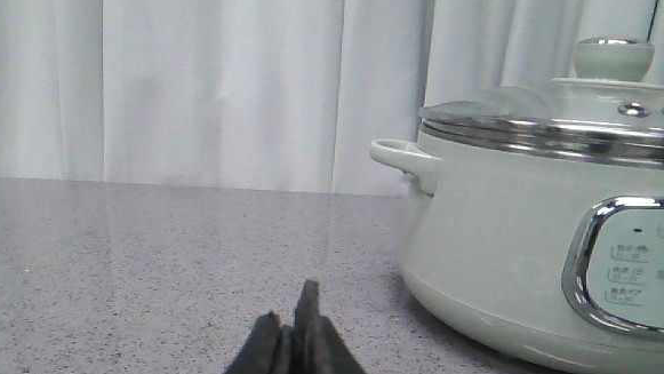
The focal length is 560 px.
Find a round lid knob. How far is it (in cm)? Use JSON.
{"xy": [609, 58], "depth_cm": 35.7}
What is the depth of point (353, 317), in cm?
39.9
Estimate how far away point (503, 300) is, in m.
0.323
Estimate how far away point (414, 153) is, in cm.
35.7
